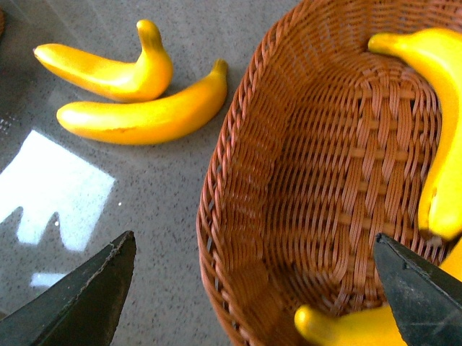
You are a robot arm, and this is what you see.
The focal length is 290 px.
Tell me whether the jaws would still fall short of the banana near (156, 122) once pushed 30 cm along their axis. No.
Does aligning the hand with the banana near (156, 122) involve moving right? No.
